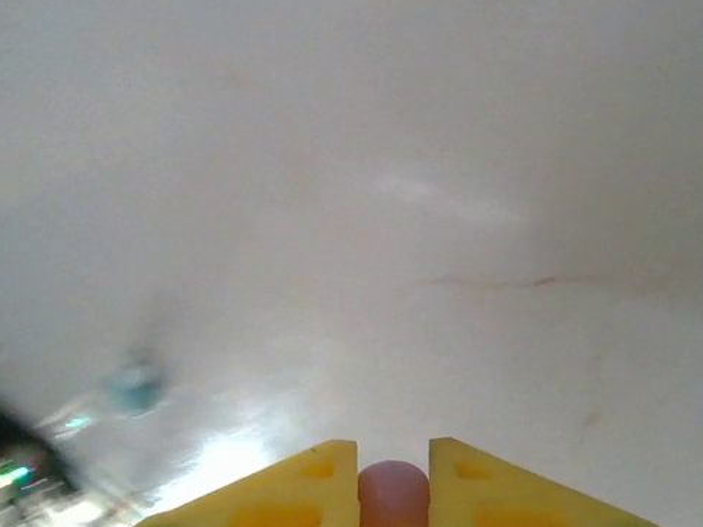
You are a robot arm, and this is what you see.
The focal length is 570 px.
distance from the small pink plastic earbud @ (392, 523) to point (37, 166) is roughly 177 millimetres
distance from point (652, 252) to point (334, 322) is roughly 82 millimetres
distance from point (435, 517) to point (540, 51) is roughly 69 millimetres
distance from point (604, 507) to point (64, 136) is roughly 177 millimetres
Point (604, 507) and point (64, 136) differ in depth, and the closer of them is point (604, 507).
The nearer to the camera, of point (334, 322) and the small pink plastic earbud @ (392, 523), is the small pink plastic earbud @ (392, 523).
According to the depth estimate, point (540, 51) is 87 millimetres from the camera.
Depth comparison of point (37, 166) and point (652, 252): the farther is point (37, 166).
